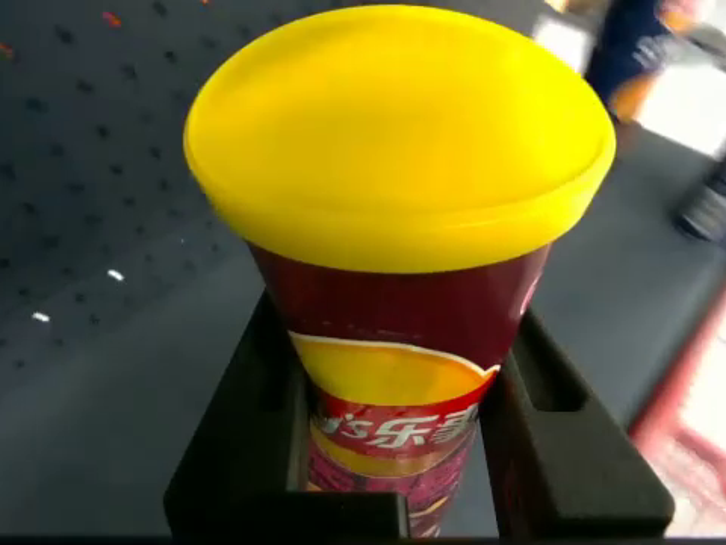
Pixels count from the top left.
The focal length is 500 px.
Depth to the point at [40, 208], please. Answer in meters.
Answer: The camera is separated from the point at [40, 208] by 0.262 metres.
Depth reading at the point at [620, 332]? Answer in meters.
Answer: The distance between the camera and the point at [620, 332] comes out to 0.342 metres.
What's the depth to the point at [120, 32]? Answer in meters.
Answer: Seen from the camera, the point at [120, 32] lies at a depth of 0.248 metres.
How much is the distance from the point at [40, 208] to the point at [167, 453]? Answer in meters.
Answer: Measured point to point, the point at [40, 208] and the point at [167, 453] are 0.153 metres apart.
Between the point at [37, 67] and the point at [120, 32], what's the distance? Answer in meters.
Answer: The estimated distance from the point at [120, 32] to the point at [37, 67] is 0.044 metres.
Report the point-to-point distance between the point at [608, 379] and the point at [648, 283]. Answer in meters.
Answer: As the crow flies, the point at [608, 379] to the point at [648, 283] is 0.107 metres.
